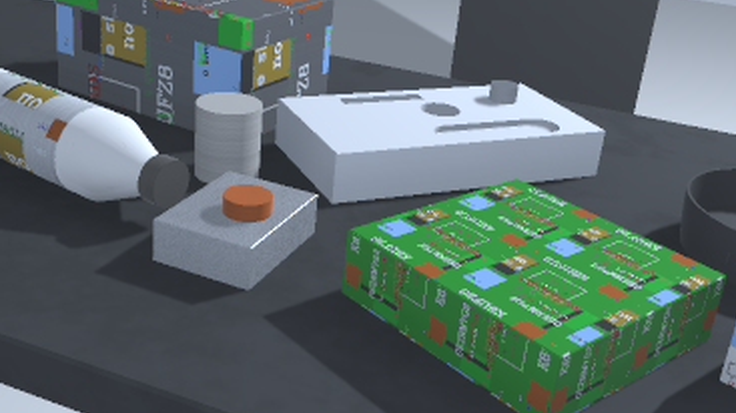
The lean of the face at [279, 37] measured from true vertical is 0°.
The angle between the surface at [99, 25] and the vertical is 0°.
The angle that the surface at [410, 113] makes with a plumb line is 89°.
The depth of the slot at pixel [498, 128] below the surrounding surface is 0.5 cm.
